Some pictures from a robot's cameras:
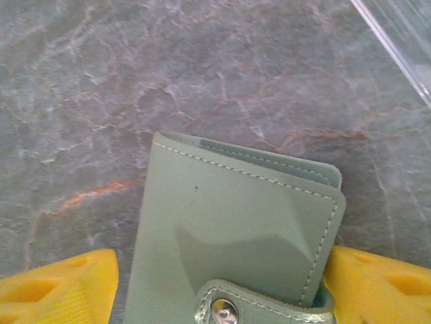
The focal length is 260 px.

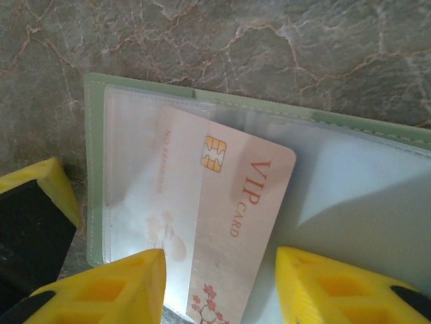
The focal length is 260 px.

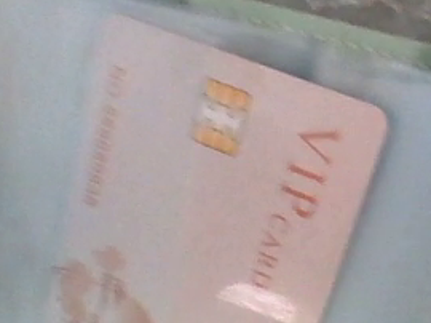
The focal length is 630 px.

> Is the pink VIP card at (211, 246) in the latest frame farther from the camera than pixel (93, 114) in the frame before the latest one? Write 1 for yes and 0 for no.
0
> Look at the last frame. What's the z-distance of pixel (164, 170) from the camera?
Around 0.118 meters.
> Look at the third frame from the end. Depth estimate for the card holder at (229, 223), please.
Around 0.081 meters.
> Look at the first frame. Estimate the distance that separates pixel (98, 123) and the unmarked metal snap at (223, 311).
Around 0.114 meters.
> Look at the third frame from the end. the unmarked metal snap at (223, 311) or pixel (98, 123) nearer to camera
The unmarked metal snap at (223, 311).
